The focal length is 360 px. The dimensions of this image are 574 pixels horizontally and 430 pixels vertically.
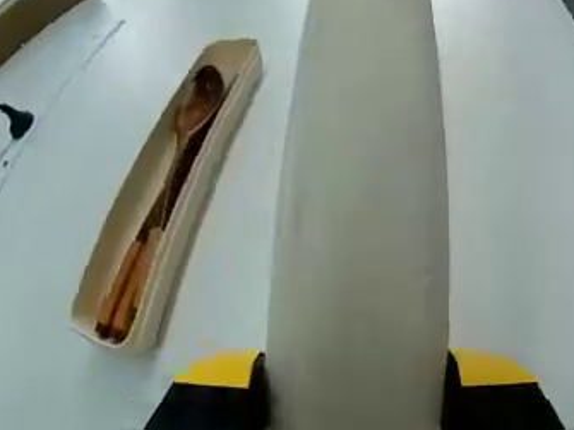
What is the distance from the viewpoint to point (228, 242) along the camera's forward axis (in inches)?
8.04

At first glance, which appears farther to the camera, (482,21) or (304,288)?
(482,21)

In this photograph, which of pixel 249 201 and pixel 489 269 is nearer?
pixel 489 269

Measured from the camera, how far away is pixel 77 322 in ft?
0.579

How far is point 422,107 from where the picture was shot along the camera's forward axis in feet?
0.358

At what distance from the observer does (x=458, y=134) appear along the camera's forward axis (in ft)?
0.679

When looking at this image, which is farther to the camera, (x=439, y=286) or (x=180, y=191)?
(x=180, y=191)

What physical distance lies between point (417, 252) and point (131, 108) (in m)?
0.290

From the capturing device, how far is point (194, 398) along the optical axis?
0.086 meters

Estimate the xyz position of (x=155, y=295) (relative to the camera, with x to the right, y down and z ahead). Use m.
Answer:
(-0.071, 0.042, 0.180)

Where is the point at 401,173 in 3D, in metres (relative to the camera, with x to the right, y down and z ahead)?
(0.034, -0.012, 0.102)

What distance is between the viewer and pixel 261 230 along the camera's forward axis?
8.00 inches

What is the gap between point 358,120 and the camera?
108 mm

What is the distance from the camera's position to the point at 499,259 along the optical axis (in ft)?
0.531

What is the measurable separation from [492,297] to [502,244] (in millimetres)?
31

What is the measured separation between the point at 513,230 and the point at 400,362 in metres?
0.123

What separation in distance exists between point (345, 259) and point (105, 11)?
62.4 cm

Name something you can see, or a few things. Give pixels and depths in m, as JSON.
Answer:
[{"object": "wooden spoon", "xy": [187, 108], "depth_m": 0.246}, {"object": "white worktop", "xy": [552, 167], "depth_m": 0.178}, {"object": "long cream lid", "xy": [355, 269], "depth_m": 0.096}, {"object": "open case", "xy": [168, 194], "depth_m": 0.216}]
